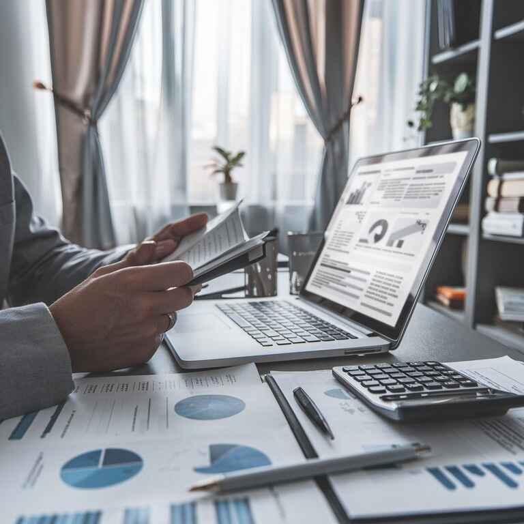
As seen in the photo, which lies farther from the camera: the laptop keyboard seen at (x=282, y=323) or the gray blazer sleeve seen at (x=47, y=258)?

The gray blazer sleeve

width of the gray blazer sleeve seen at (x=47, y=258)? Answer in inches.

5.4 in

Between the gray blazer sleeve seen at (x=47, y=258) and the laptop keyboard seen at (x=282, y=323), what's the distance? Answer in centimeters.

39.3 cm

